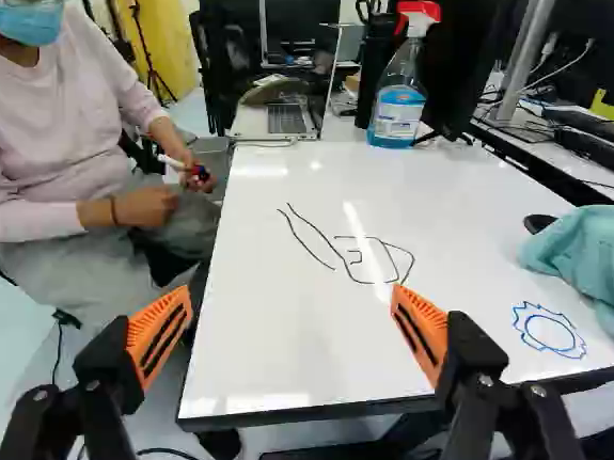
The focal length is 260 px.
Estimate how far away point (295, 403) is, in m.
0.199
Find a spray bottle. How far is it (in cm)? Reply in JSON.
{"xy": [400, 93], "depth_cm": 53.3}
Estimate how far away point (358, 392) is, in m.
0.206
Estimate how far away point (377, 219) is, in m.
0.389
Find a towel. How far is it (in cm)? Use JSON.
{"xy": [578, 248], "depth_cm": 28.8}
